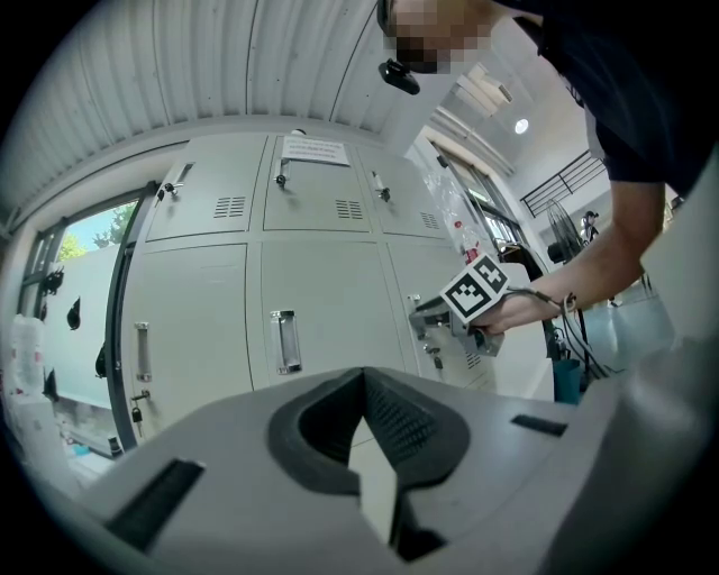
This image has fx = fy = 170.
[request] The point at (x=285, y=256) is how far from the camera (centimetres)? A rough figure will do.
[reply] Looks like 32 centimetres.
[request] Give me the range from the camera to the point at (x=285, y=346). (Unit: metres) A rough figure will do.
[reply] 0.27 metres.
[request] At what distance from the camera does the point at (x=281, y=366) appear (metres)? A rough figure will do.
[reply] Roughly 0.25 metres.
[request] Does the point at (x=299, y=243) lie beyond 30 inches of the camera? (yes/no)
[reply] no
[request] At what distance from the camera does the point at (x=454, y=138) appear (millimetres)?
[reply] I'd say 2953 millimetres.
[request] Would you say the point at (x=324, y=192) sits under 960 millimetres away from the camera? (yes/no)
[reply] yes
